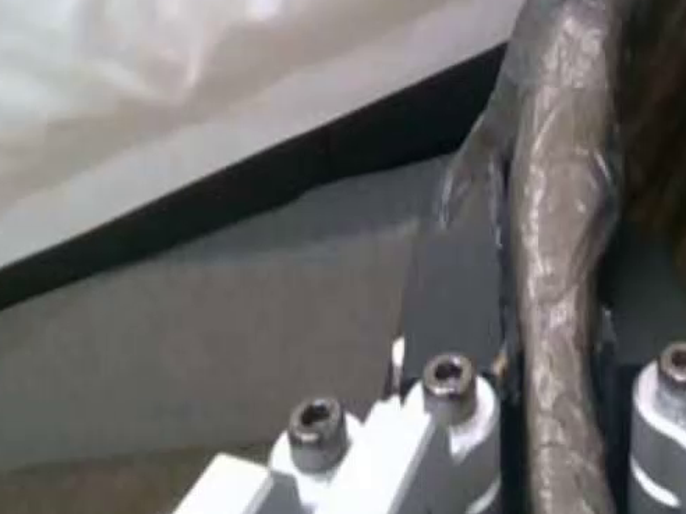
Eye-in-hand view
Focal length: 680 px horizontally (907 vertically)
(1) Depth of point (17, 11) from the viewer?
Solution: It's roughly 32.8 centimeters from the lens.
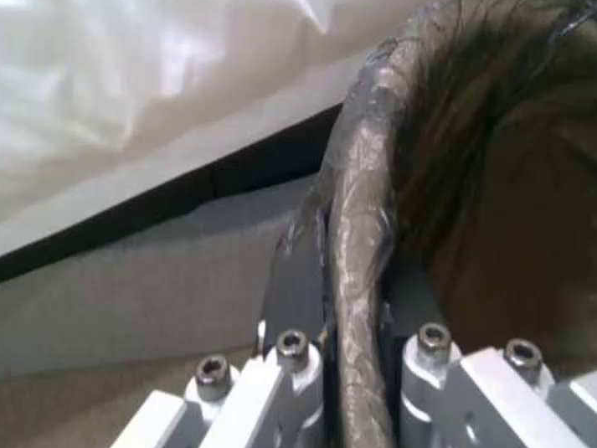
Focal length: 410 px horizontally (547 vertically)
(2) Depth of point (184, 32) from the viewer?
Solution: It's roughly 31.6 centimeters from the lens.
